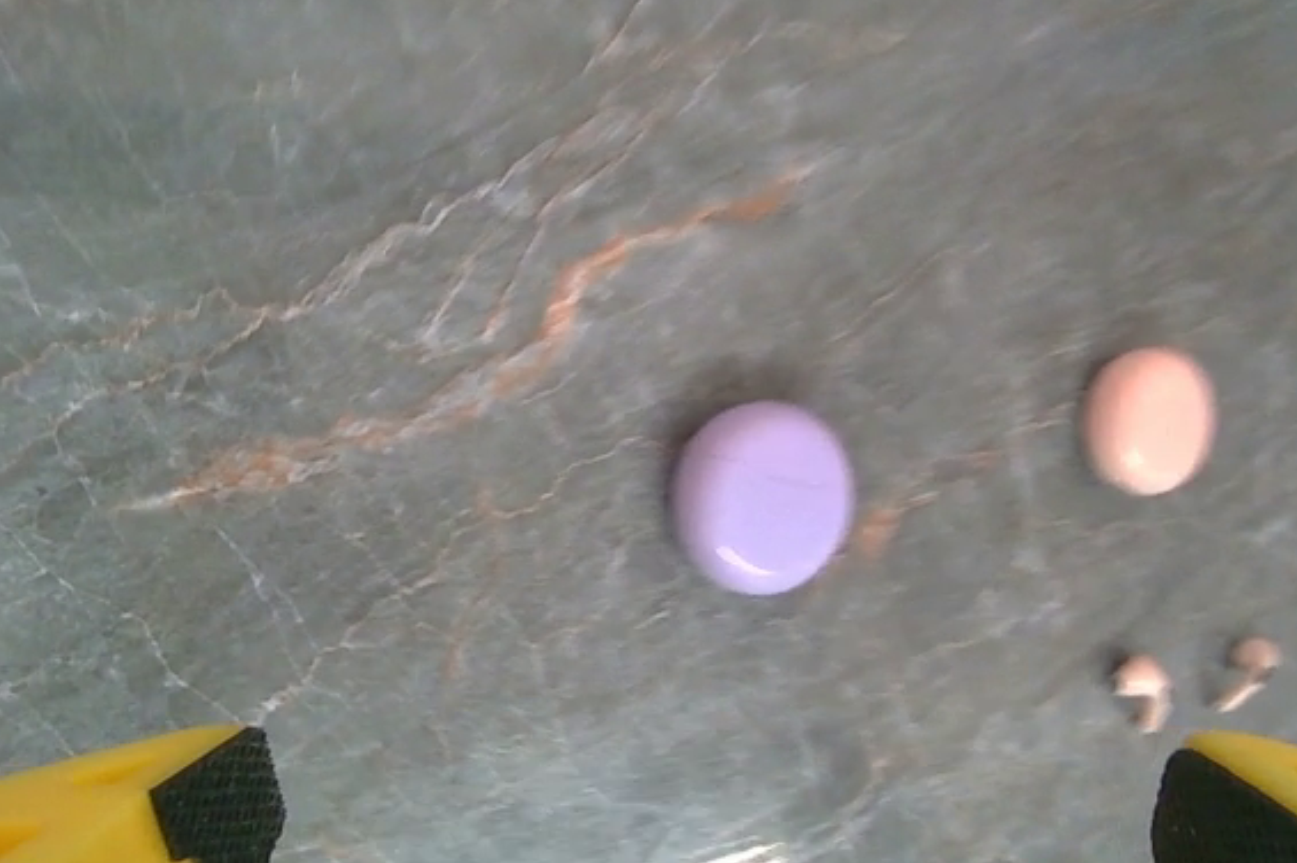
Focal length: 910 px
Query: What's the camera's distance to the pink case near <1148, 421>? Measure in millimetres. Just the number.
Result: 295
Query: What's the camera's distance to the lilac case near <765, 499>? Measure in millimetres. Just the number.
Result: 223
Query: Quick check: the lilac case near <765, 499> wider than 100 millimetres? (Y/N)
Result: N
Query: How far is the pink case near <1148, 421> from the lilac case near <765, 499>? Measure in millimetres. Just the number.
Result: 150
